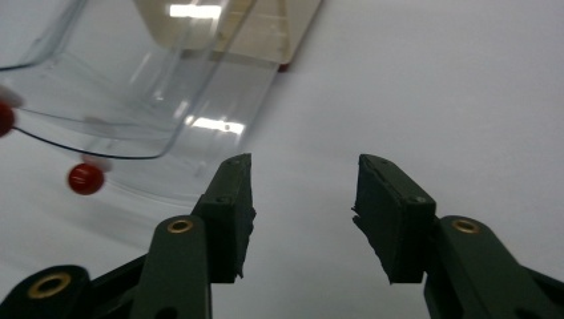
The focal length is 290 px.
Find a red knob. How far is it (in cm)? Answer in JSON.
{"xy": [87, 178], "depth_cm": 15.0}
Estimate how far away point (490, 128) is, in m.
0.180
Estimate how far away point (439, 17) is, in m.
0.255
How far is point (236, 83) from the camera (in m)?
0.236
